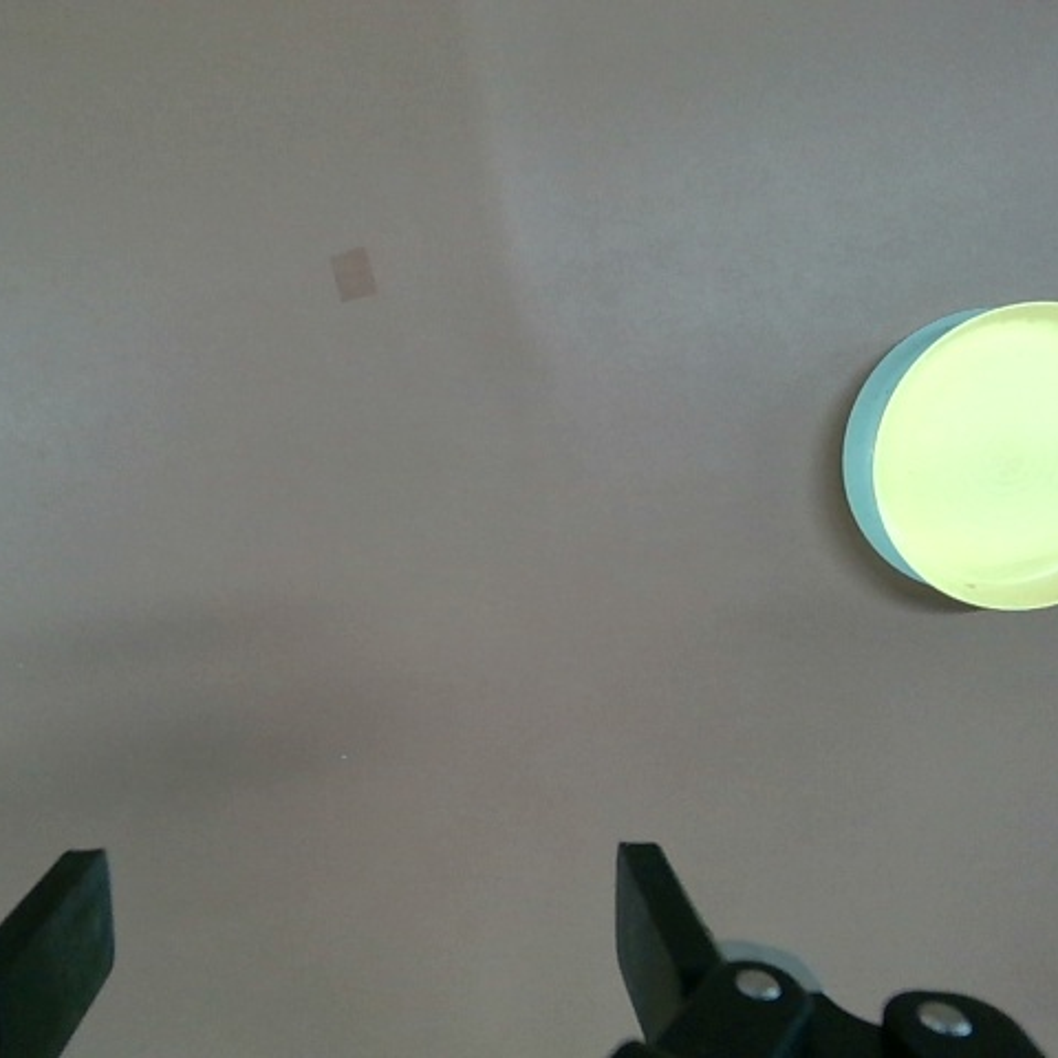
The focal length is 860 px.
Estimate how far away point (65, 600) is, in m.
0.574
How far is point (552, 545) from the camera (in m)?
0.560
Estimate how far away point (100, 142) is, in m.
0.531
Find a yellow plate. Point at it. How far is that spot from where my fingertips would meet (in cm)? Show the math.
Where the fingertips would meet: at (367, 861), depth: about 16.4 cm
Yellow plate: at (999, 428), depth: about 53.3 cm
Ahead = object depth - fingertip depth = 53.3 - 16.4 = 36.9 cm
Right of the fingertips: about 37.4 cm
Down from the fingertips: about -13.1 cm
Straight-line distance = sqrt(ahead^2 + right^2 + down^2) = sqrt(36.9^2 + 37.4^2 + (-13.1)^2) = 54.1 cm
